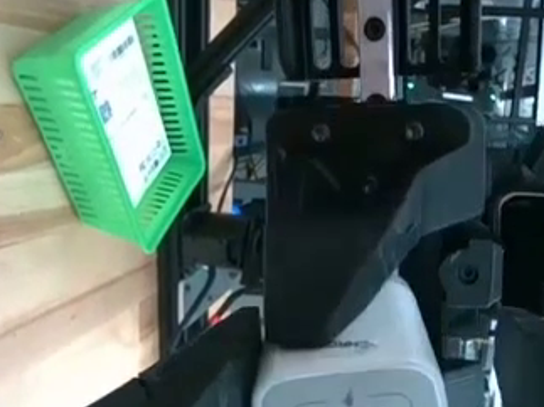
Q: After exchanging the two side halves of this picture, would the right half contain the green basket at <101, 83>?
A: yes
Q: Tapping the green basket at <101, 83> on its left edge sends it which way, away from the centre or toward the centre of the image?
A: toward the centre
